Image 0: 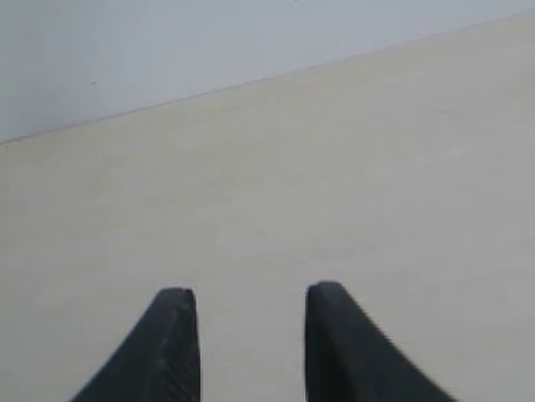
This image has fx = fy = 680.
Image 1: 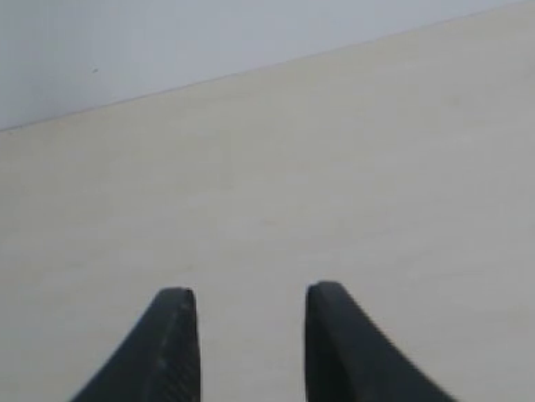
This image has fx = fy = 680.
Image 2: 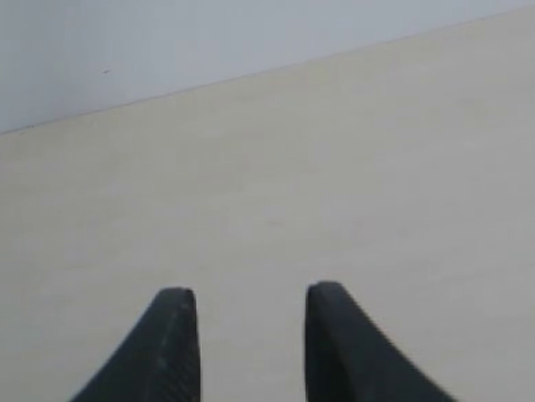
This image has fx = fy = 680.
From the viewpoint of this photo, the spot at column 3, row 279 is 547 mm away.
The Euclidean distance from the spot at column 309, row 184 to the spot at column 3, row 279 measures 258 mm.
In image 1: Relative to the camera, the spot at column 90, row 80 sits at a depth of 645 mm.
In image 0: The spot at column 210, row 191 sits 585 mm from the camera.
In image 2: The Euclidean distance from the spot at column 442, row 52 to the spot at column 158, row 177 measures 299 mm.
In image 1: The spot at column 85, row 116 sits 674 mm from the camera.
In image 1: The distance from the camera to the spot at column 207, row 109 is 651 mm.
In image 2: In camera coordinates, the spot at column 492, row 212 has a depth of 513 mm.
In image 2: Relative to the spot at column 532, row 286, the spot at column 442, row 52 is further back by 193 mm.
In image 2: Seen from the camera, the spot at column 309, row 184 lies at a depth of 564 mm.
